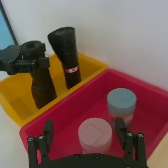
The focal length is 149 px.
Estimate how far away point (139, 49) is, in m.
0.28
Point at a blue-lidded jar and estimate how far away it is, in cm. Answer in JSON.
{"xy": [121, 102], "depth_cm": 24.9}
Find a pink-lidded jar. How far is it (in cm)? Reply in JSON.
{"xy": [94, 133], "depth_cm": 21.1}
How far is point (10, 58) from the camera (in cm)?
26.0
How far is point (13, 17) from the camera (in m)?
0.69
